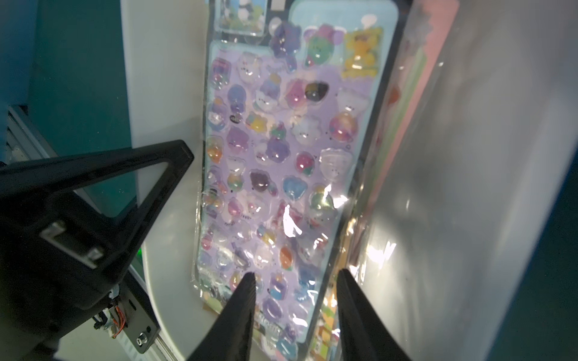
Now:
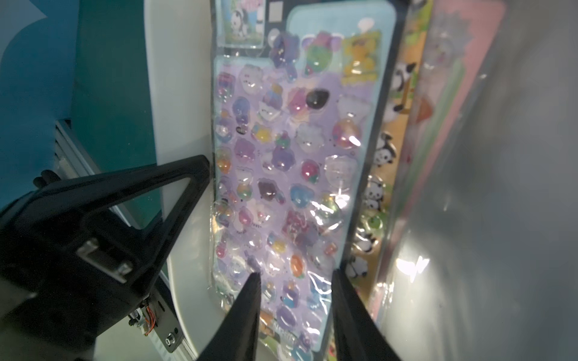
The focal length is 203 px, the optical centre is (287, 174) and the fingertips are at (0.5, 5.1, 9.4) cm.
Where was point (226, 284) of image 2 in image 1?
[210, 277]
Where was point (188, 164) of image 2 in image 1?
[166, 148]
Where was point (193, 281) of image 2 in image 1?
[171, 271]
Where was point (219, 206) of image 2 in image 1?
[207, 196]
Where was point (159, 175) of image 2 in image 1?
[134, 158]
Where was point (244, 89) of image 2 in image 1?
[241, 77]
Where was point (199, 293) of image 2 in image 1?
[179, 285]
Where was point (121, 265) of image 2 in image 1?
[91, 250]
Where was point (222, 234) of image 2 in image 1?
[208, 225]
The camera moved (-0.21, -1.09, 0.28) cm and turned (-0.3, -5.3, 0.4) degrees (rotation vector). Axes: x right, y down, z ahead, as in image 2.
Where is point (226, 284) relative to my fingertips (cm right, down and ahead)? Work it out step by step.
Match in image 1: (210, 277)
Lens distortion: small, but non-square pixels can throw off triangulation
Depth by eye ≈ 14.9 cm
Right of the camera ≈ -4.5 cm
Down from the camera ≈ 7.6 cm
From the fingertips = (right, down, depth) − fingertips = (-4.5, 7.6, 14.9) − (0.5, 5.1, 9.4) = (-5.0, 2.5, 5.5) cm
Between the fingers? no
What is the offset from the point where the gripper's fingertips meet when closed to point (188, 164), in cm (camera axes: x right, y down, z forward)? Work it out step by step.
Match in image 1: (166, 148)
Lens distortion: small, but non-square pixels can throw off triangulation
Depth by eye ≈ 12.6 cm
Right of the camera = (x − centre x) × depth ÷ focal length = (188 − 287) × 12.6 ÷ 203 = -6.1 cm
Down from the camera = (y − centre y) × depth ÷ focal length = (164 − 174) × 12.6 ÷ 203 = -0.6 cm
From the fingertips = (right, down, depth) − fingertips = (-6.1, -0.6, 12.6) − (0.5, 5.1, 9.4) = (-6.6, -5.7, 3.2) cm
Between the fingers? no
